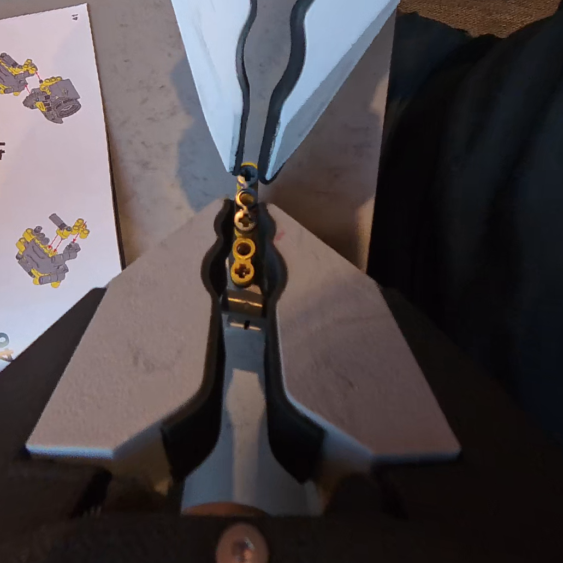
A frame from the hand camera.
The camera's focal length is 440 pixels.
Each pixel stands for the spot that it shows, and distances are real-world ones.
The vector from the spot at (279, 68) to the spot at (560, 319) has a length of 0.162m.
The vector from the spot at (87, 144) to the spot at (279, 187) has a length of 0.091m.
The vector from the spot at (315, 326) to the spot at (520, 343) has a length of 0.116m.
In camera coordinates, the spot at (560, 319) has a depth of 0.160m.
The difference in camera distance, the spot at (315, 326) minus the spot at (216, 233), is -0.024m.
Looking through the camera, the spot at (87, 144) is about 0.192m away.
